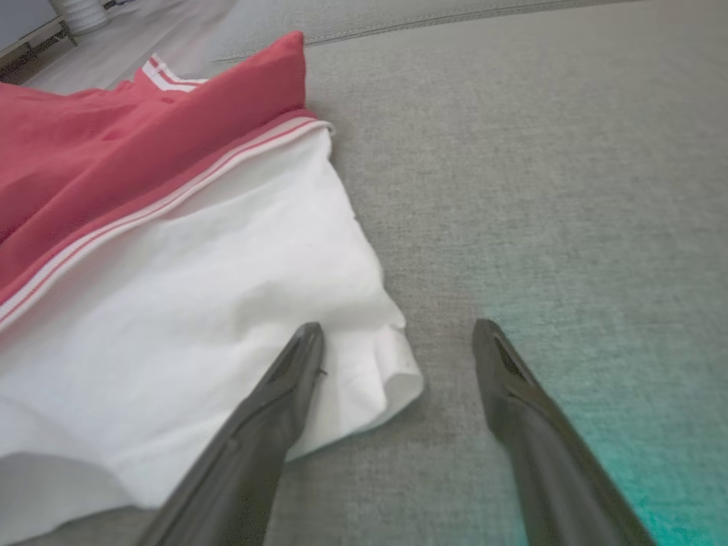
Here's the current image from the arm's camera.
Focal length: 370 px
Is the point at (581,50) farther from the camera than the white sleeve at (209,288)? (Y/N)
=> Y
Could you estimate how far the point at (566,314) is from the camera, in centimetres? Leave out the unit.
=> 9.2
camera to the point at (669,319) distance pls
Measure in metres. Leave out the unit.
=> 0.086
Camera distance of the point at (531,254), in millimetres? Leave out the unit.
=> 106
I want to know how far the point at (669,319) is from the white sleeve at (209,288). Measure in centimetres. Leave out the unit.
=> 12.7
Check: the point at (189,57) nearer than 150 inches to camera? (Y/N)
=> Y
